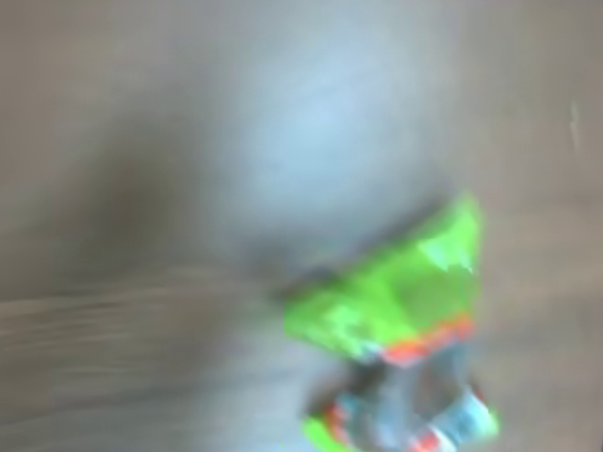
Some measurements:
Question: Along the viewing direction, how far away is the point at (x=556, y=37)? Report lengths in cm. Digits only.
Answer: 38.7

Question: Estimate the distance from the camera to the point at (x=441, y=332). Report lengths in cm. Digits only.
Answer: 36.5

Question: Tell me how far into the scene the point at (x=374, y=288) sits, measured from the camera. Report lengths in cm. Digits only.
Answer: 35.7

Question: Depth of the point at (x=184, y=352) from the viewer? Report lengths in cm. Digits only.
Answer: 38.5

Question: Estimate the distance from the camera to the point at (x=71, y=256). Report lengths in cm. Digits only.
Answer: 37.1

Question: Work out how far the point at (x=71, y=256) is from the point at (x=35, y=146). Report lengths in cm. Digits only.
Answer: 7.2

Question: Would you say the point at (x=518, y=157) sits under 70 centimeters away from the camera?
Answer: Yes

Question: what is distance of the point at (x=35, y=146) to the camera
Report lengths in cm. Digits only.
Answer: 36.2

